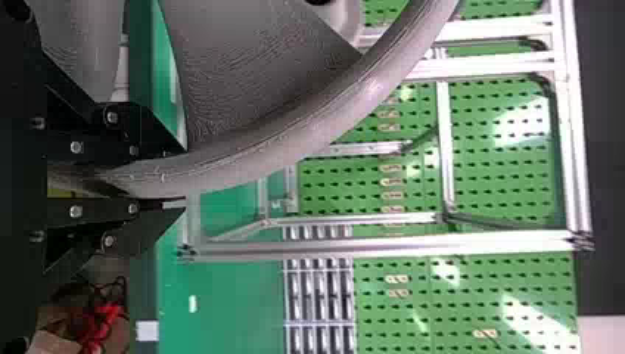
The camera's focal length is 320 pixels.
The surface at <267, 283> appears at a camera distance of 79.3 cm.
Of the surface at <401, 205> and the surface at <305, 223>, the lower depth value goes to the surface at <305, 223>.
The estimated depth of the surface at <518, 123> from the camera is 114.0 cm.
